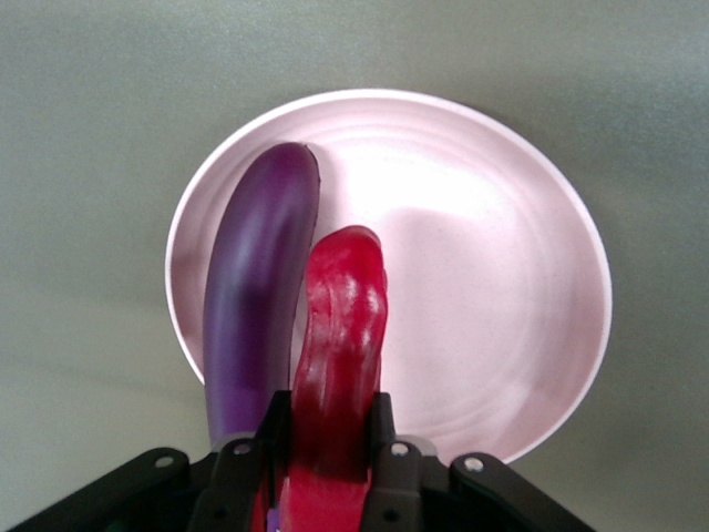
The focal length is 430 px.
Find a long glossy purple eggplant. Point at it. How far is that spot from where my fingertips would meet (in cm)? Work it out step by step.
Where the fingertips would meet: pixel (331, 433), depth ≈ 16.4 cm
Long glossy purple eggplant: pixel (264, 233), depth ≈ 16.1 cm
Ahead = object depth - fingertip depth = 16.1 - 16.4 = -0.3 cm
Right of the fingertips ≈ -2.5 cm
Down from the fingertips ≈ -7.6 cm
Straight-line distance = √(ahead² + right² + down²) = √((-0.3)² + (-2.5)² + (-7.6)²) = 8.0 cm
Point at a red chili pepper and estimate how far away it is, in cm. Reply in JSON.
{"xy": [336, 385], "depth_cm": 13.5}
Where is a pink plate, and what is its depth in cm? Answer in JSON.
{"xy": [499, 329], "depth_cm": 20.7}
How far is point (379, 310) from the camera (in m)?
0.136
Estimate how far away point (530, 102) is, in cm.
17.0
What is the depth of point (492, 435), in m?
0.217
